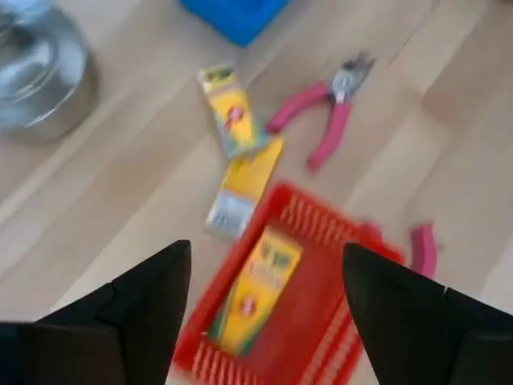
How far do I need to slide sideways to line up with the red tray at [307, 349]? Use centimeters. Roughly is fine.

5cm to the right

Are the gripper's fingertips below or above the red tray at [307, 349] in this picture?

Above

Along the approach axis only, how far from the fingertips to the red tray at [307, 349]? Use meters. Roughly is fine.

Approx. 0.13m

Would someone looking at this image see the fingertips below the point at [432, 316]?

No

